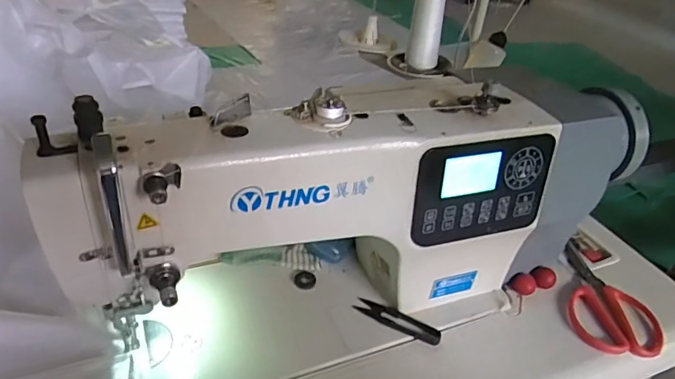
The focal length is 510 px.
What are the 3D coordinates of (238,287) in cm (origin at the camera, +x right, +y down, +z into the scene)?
(-11.5, 11.4, 58.7)

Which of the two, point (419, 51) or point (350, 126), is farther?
point (419, 51)

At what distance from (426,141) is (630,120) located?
0.950ft

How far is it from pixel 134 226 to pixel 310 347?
0.243 metres

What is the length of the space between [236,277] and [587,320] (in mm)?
413

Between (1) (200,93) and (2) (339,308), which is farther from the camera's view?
(1) (200,93)

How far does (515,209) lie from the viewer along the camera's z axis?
518 mm

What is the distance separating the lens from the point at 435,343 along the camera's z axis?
53.8 centimetres

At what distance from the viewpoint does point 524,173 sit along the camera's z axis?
499 mm

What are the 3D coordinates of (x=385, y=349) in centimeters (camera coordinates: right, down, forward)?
(5.0, 16.7, 52.9)

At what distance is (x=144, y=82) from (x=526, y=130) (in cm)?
111.7

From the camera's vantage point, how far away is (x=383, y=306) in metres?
0.574

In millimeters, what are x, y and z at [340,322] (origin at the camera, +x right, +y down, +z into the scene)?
(3, 145, 553)

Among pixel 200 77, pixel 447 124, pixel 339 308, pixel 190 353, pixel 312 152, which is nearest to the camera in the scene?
pixel 312 152

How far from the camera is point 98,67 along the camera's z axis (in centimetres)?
111.0

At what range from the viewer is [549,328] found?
57.4cm

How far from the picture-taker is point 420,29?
89.4 cm

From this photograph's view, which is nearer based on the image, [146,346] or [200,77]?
[146,346]

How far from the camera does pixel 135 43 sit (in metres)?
1.255

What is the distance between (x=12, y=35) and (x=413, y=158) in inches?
42.78

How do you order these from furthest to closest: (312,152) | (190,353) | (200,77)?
1. (200,77)
2. (190,353)
3. (312,152)

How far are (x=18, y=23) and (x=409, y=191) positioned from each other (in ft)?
3.480

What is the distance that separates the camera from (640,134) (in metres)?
0.572
